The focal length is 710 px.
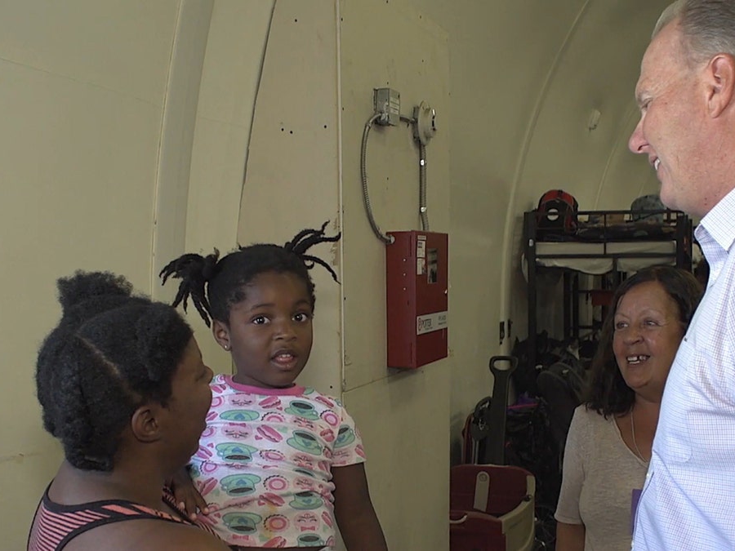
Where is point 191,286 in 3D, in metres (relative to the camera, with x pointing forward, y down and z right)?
(1.70, 0.03, -0.42)

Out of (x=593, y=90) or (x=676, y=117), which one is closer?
(x=676, y=117)

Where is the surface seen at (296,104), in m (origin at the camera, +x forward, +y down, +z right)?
(2.01, -0.48, -0.20)

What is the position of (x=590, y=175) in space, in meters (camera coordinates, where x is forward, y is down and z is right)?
(6.30, -0.90, 2.00)

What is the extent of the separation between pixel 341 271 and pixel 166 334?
0.93 meters

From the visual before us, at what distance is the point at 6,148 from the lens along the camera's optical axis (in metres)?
1.48

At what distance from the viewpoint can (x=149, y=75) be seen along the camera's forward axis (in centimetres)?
187

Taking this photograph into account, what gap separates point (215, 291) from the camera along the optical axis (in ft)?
5.46

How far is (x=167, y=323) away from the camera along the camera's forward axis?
42.1 inches

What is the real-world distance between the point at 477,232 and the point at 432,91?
1862 millimetres

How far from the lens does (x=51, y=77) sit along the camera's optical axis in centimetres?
159

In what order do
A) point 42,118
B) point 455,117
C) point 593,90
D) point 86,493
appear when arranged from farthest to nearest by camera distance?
point 593,90, point 455,117, point 42,118, point 86,493

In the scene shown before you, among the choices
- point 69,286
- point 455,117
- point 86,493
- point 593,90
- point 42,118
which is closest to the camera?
point 86,493

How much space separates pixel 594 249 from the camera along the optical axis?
14.7 ft

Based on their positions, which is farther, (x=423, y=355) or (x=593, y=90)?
(x=593, y=90)

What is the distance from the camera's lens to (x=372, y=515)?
1615 mm

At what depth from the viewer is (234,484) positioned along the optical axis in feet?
4.83

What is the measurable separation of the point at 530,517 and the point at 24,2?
108 inches

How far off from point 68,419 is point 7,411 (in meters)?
0.65

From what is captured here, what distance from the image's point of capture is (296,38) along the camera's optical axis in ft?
6.58

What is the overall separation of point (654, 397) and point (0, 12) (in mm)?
1667

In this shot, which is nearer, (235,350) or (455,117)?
(235,350)

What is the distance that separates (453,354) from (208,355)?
7.17 feet
